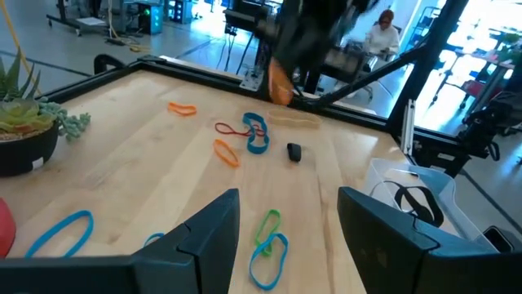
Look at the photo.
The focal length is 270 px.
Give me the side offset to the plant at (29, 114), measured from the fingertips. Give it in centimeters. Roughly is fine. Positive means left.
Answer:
28
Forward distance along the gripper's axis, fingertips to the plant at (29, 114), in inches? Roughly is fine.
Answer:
8
